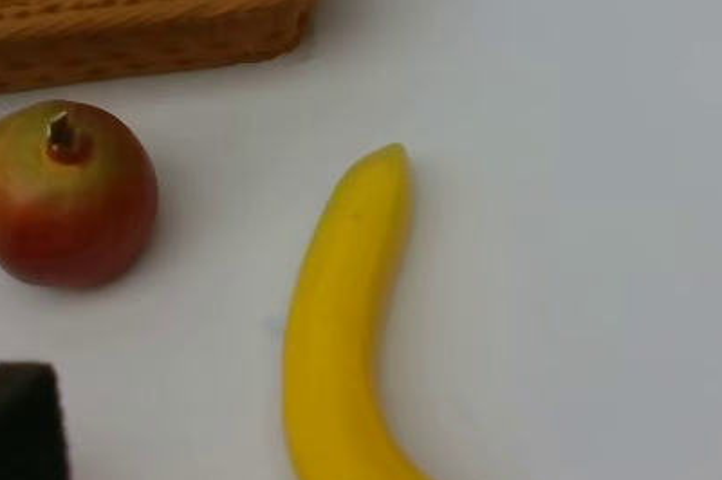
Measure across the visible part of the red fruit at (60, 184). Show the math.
True size ≈ 7.3 cm
Opposite edges: (60, 101), (60, 287)
Size in the image = 287 − 101 = 186 px
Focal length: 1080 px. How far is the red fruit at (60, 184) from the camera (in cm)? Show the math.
Depth = focal length × true size ÷ size in the image = 1080 × 7.3 ÷ 186 = 42.4 cm
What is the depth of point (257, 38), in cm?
51.8
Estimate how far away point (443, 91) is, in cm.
51.1
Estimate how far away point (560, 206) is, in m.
0.458
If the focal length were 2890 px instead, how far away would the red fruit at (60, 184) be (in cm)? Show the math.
Depth = focal length × true size ÷ size in the image = 2890 × 7.3 ÷ 186 = 113.4 cm
